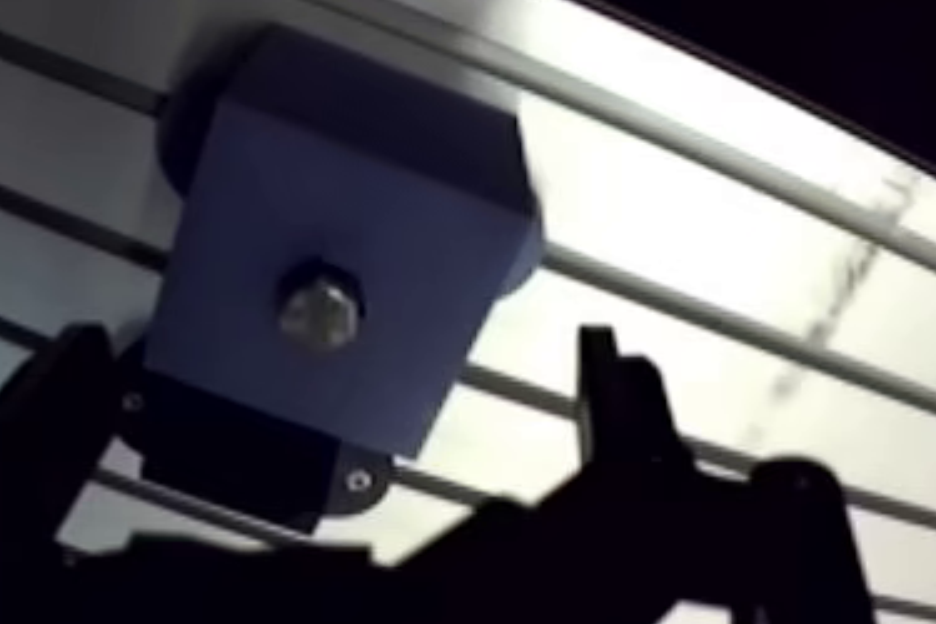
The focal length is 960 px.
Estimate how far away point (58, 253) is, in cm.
28.8
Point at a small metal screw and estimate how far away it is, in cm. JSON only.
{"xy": [320, 315], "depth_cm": 21.3}
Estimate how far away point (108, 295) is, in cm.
29.5
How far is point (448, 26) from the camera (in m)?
0.265
